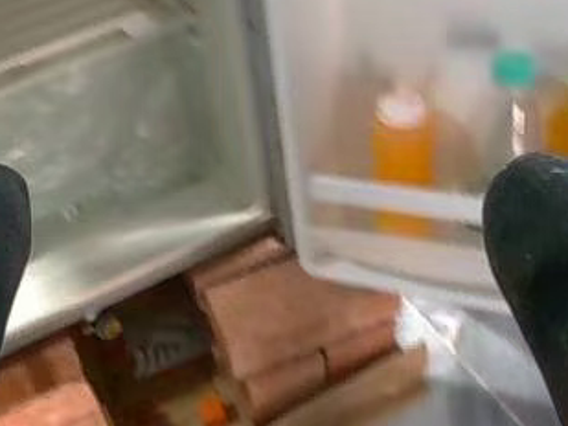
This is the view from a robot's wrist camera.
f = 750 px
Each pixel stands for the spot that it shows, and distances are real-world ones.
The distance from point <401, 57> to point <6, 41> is 38.2 centimeters.
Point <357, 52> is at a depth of 60.7 centimeters.
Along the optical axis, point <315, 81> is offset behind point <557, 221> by 53.9 centimeters.
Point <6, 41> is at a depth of 70.4 centimeters.
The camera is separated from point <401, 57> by 58.7 centimeters.
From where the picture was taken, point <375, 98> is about 62.3 centimeters away.
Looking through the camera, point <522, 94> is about 58.0 centimeters away.
